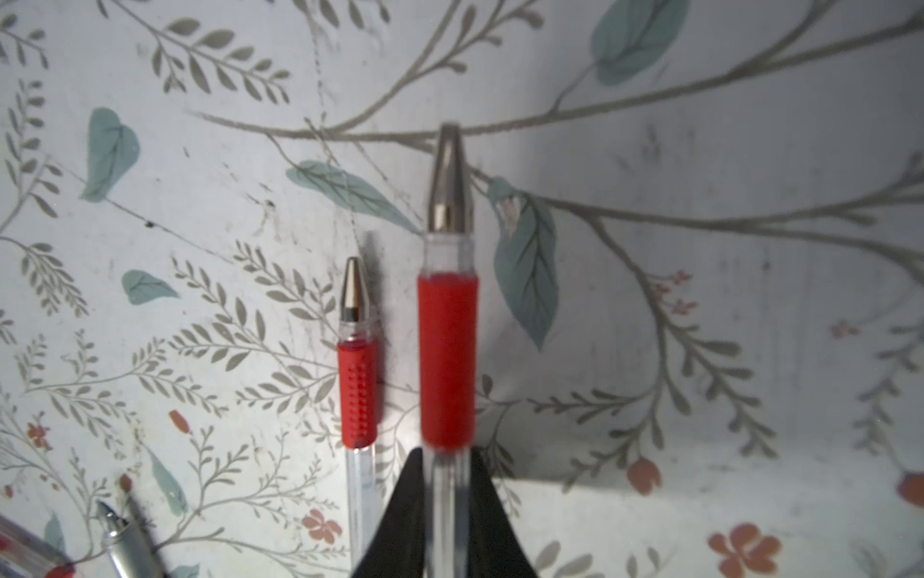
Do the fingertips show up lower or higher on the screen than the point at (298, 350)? lower
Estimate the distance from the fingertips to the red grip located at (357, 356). 4.2 cm
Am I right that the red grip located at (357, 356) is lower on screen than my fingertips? no
